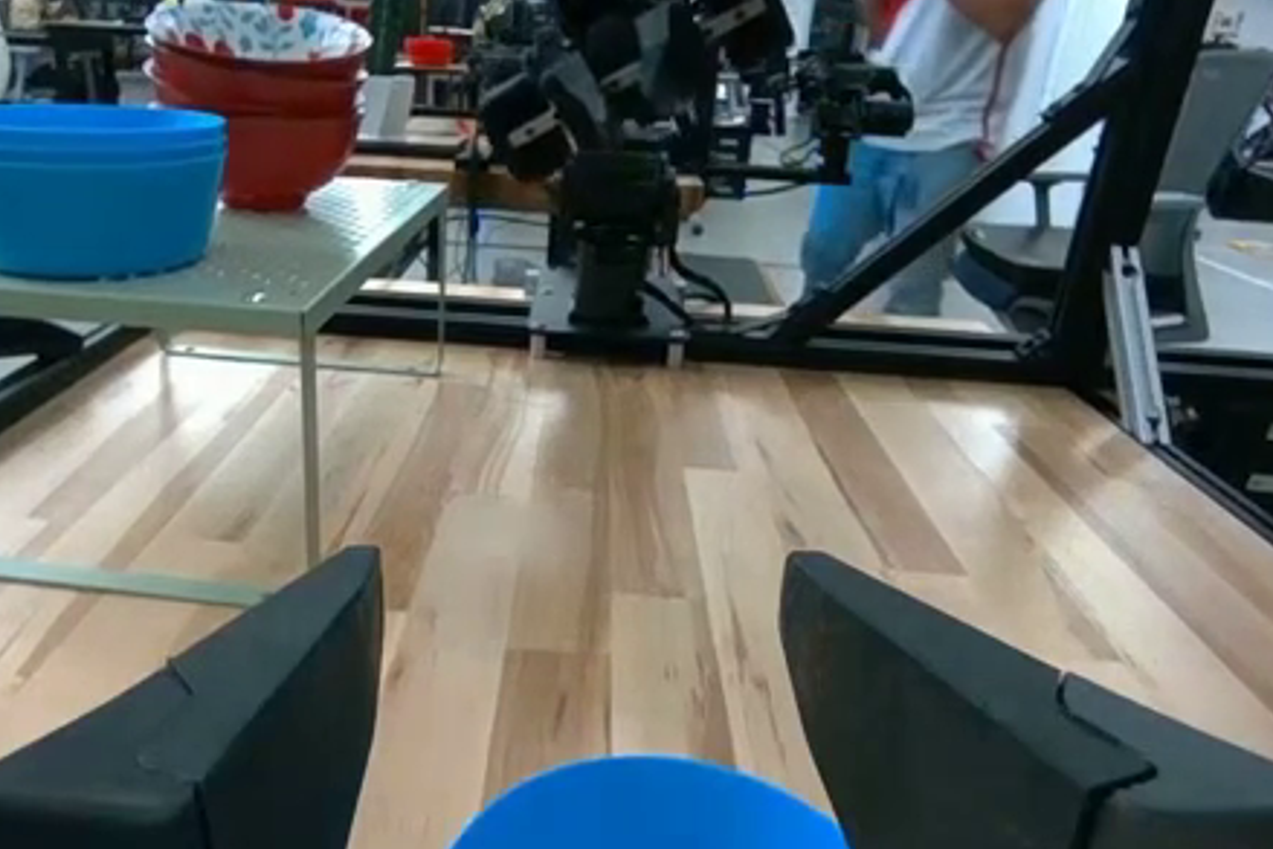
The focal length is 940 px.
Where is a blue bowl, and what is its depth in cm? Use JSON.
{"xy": [59, 221], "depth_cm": 35.9}
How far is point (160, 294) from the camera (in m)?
0.366
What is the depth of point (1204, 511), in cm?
53.9
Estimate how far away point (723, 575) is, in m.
0.458
